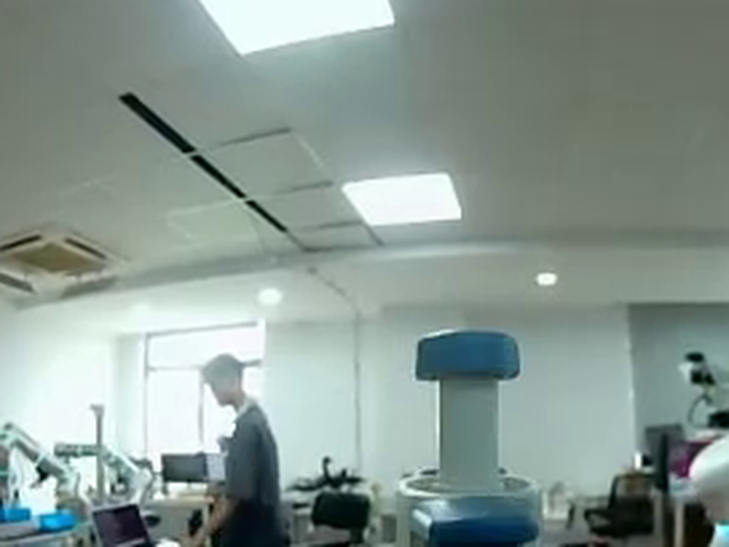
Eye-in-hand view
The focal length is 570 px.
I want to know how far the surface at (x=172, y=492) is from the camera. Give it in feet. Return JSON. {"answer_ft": 18.5}
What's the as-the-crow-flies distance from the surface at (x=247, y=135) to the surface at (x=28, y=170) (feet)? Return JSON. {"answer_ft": 4.2}
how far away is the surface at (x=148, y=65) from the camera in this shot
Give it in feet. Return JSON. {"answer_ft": 6.8}
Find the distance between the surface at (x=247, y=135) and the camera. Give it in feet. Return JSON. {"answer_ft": 8.8}
